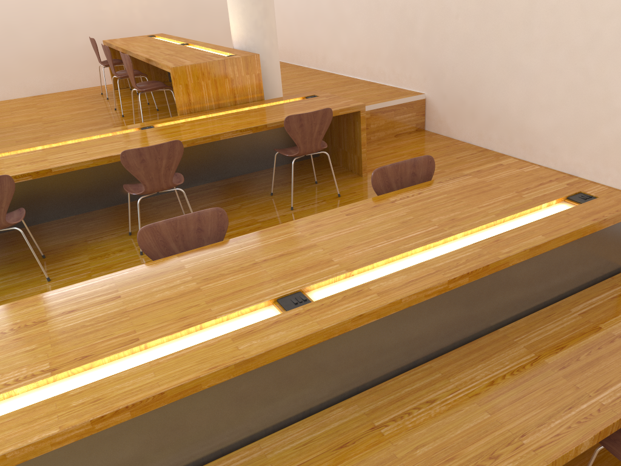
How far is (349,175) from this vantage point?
14.9ft

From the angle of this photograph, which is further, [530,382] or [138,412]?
[530,382]

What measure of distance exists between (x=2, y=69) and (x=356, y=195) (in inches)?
207

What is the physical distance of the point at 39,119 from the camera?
5.68 metres

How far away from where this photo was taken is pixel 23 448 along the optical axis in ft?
4.24

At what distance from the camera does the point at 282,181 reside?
4547mm

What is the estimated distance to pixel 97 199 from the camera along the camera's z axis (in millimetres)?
4231

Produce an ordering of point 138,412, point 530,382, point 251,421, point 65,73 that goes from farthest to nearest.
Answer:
point 65,73 > point 530,382 > point 251,421 > point 138,412

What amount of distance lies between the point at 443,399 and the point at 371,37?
5.08 m

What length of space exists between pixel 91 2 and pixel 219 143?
3.87 meters

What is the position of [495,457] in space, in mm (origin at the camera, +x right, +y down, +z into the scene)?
(528, 641, 1537)

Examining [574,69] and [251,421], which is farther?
[574,69]

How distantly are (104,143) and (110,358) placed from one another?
252cm

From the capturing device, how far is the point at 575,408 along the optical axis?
168cm

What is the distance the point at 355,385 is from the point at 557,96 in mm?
3311

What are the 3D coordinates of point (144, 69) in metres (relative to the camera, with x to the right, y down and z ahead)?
(-2.19, -2.15, 7.07)

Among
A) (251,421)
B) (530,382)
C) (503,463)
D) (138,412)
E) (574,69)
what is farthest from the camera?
(574,69)

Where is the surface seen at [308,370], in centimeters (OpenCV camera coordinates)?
(-1, 43, 168)

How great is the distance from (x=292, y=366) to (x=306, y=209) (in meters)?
2.40

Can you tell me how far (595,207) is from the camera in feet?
7.38

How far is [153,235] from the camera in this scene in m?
2.21

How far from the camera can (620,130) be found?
3769mm

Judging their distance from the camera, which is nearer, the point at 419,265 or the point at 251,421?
the point at 251,421
